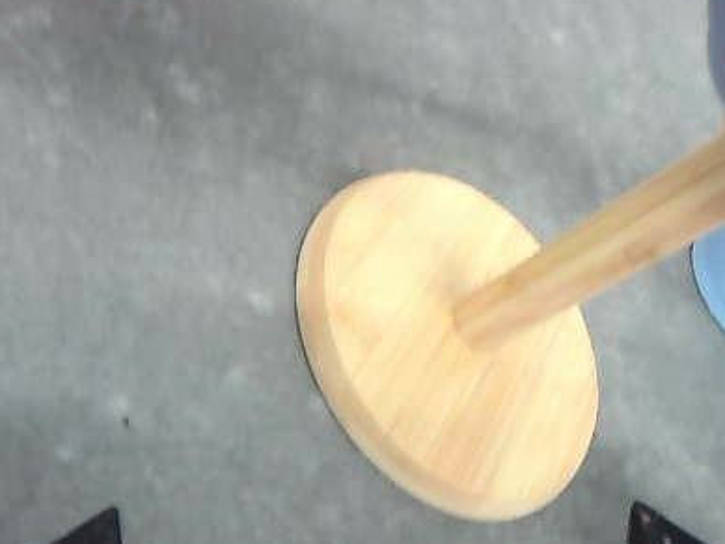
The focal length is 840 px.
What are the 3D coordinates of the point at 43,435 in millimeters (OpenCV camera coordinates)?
(-93, 48, 246)

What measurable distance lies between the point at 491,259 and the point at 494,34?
0.175m

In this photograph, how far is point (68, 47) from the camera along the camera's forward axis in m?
0.317

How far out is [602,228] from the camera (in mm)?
292

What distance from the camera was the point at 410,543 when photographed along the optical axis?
30.0 cm

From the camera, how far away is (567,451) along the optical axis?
350mm

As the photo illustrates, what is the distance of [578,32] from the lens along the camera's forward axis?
0.555 m

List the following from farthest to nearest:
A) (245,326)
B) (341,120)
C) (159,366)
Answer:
(341,120) > (245,326) > (159,366)

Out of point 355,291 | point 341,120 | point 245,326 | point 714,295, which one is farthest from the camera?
point 714,295

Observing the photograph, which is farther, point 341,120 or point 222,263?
point 341,120

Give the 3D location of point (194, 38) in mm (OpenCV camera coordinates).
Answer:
(-69, -95, 357)

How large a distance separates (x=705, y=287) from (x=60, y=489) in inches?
15.25

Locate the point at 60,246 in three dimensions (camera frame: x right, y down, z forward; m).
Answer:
(-0.098, -0.008, 0.278)

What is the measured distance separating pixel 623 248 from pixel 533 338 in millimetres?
92

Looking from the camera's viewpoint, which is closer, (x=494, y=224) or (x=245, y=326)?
(x=245, y=326)

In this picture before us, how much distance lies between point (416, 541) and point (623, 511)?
0.395 ft

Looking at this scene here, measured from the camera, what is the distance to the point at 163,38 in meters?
0.347

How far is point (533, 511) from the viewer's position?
341 mm

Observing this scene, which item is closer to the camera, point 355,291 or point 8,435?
point 8,435

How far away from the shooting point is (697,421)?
1.433 feet

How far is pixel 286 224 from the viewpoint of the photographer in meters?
0.338

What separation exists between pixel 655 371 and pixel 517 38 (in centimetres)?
21.1

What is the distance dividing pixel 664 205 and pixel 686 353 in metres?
0.216
